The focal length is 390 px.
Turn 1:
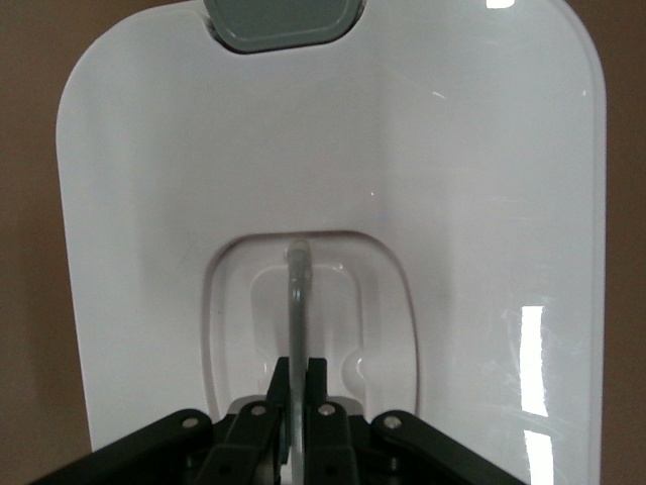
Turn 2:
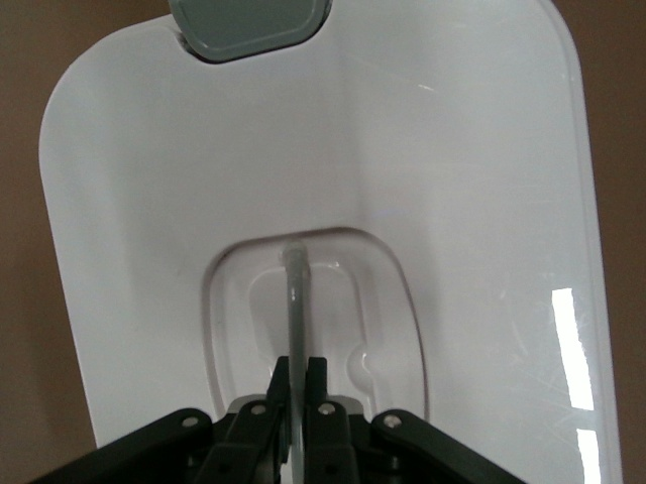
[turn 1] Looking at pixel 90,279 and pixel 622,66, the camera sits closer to pixel 622,66.
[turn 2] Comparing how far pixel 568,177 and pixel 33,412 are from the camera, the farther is pixel 33,412.
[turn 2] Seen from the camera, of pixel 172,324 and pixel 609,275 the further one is pixel 172,324.
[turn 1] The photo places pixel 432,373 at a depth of 0.160 metres.
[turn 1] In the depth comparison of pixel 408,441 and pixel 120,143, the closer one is pixel 408,441.
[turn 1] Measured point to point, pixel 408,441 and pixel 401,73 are 0.124 metres apart.
